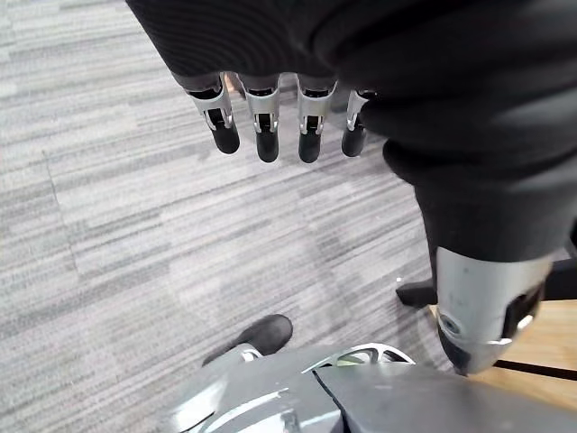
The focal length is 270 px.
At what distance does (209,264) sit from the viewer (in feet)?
1.96

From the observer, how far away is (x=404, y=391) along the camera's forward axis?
0.388 feet

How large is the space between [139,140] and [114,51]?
29.6 cm

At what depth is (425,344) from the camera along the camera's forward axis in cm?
64.0

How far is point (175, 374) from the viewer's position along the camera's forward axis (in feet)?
1.71

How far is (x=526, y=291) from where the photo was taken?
0.07m

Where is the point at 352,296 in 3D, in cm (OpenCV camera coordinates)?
(13.3, 16.8, 64.1)

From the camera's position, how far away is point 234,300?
0.58 m

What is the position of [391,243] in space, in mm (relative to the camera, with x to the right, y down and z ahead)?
(247, 47, 706)

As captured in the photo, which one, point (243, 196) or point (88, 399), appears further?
point (243, 196)

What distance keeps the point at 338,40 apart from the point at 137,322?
0.62m

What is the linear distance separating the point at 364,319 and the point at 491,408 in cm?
56.6

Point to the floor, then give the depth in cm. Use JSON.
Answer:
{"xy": [136, 225], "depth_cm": 59.6}

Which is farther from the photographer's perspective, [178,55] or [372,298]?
[372,298]

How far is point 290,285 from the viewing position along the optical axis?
2.032 feet

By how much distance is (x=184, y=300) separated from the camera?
0.57 m

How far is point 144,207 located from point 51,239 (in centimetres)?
18.1

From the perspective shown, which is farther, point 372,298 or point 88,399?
point 372,298
